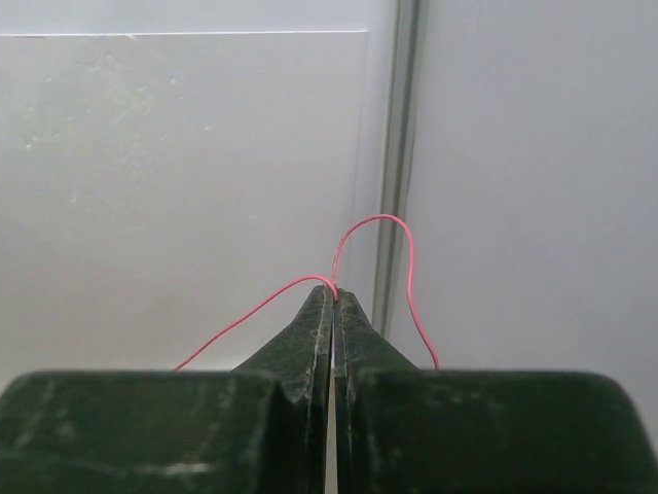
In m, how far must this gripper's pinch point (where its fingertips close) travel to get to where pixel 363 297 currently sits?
0.635

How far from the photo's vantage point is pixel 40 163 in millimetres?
554

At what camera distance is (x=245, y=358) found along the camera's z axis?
826 millimetres

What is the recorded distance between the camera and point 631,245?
241 millimetres

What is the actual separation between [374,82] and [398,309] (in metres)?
0.352

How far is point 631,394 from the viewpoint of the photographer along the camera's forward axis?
247 mm

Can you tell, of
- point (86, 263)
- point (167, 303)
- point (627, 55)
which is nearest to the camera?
point (627, 55)

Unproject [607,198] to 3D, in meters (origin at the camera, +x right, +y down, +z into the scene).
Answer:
(0.165, -0.029, 0.257)

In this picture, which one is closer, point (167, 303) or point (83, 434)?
point (83, 434)

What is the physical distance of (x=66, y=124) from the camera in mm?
531

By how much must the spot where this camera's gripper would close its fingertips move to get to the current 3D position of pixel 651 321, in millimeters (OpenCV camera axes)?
(172, 23, 82)

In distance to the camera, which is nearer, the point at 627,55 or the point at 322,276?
the point at 627,55

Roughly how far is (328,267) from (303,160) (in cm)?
19.5

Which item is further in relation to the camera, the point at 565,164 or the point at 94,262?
the point at 94,262

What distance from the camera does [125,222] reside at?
0.621m

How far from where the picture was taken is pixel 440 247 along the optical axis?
515 mm

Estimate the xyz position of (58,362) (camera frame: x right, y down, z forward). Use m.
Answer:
(-0.460, 0.197, 0.762)

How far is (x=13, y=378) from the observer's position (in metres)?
0.768

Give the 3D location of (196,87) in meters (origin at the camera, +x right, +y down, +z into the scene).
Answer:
(-0.155, -0.187, 0.527)

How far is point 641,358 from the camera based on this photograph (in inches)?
9.41

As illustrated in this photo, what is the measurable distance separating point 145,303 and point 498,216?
56.2 centimetres

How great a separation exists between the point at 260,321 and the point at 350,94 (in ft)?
1.361

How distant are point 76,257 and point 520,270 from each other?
592mm

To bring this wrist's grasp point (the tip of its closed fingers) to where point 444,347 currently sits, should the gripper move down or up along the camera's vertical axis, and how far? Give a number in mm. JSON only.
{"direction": "down", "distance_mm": 101}

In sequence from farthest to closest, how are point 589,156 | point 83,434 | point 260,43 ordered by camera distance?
1. point 260,43
2. point 589,156
3. point 83,434

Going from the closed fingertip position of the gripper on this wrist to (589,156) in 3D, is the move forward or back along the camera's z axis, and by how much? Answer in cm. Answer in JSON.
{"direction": "forward", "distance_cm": 11.9}

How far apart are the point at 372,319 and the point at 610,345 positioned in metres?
0.546
